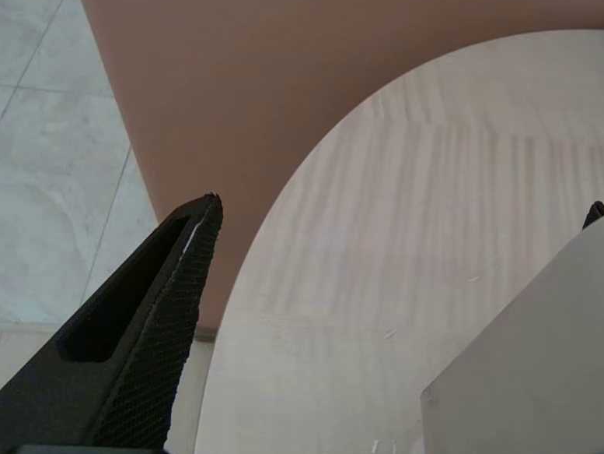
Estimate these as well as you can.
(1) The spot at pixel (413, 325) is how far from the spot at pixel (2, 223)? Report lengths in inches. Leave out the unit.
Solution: 44.5
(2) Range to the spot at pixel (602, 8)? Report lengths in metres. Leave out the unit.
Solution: 0.373
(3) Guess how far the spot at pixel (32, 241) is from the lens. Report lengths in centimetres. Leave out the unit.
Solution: 111.6
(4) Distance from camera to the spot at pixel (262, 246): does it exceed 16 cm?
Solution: Yes.
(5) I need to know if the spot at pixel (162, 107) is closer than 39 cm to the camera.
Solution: No.
